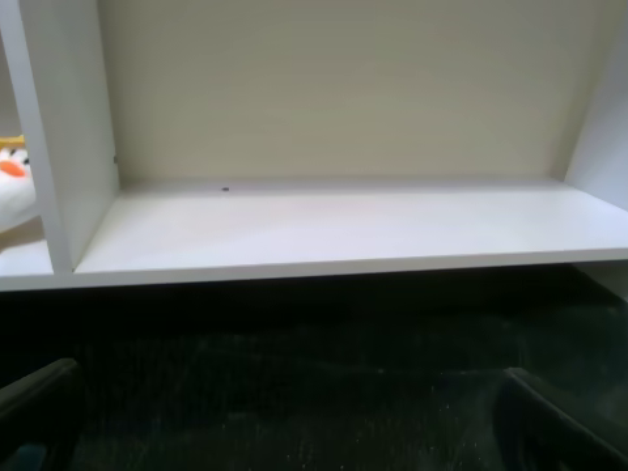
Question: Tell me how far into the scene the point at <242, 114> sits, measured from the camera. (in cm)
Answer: I'd say 45.7 cm.

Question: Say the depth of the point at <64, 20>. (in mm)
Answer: About 291 mm.

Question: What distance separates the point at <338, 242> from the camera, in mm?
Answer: That's 355 mm.

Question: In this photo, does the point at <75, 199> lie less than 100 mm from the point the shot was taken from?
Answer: nope

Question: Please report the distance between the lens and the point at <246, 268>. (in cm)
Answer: It's 31.3 cm away.

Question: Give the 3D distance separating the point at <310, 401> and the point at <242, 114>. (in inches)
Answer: Approximately 11.8 in.

